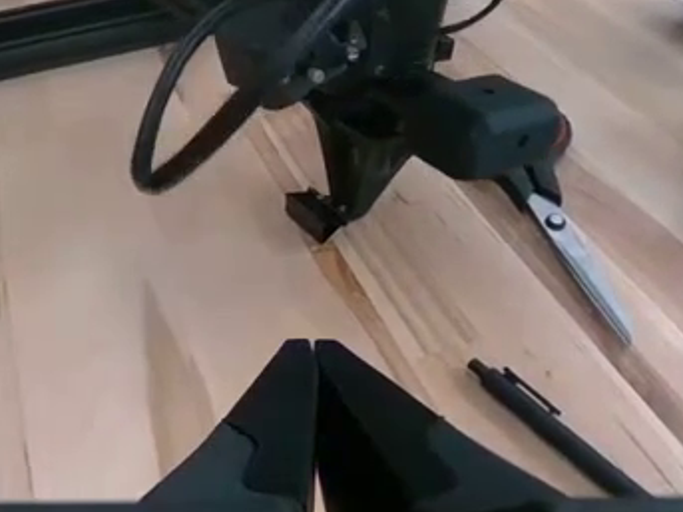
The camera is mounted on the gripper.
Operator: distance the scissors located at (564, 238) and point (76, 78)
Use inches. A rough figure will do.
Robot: 14
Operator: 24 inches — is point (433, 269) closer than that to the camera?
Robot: yes
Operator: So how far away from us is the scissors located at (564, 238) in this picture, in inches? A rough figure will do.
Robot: 14
